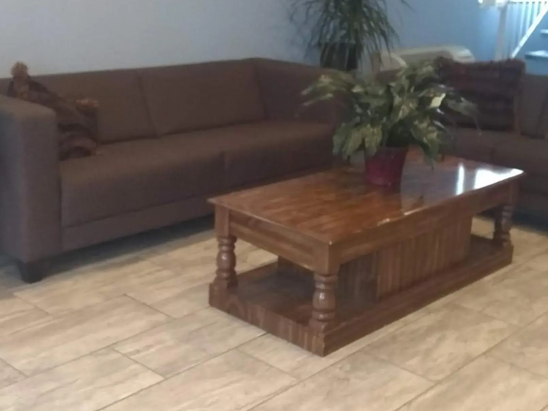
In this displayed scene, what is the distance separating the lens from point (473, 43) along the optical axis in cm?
692

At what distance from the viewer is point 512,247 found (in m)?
3.83

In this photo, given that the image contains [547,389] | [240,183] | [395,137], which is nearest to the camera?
[547,389]

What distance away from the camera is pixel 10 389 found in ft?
8.44

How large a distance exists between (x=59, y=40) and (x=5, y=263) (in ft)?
4.13

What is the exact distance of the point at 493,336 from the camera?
3.07m

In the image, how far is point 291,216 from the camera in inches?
115

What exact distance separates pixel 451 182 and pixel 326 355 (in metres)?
1.05

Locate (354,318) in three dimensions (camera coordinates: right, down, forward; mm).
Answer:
(301, 423, 2976)

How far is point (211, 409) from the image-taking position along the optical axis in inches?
98.5

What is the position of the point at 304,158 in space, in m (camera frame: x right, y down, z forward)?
(0.17, -0.26, 4.38)

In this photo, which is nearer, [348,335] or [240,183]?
[348,335]

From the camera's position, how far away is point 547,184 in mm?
4135

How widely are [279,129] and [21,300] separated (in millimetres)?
1799

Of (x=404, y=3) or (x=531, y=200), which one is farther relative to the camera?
(x=404, y=3)

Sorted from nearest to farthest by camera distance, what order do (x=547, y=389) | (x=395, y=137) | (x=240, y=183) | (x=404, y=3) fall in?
(x=547, y=389), (x=395, y=137), (x=240, y=183), (x=404, y=3)

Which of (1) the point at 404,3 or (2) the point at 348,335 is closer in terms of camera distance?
(2) the point at 348,335

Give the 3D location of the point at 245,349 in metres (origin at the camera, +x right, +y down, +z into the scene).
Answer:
(-0.10, 0.52, 2.90)

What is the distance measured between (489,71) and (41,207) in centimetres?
283

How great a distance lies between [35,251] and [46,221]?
131 millimetres

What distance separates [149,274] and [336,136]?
105 centimetres

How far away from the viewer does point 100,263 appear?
12.0 ft

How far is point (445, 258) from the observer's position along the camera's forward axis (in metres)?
3.49
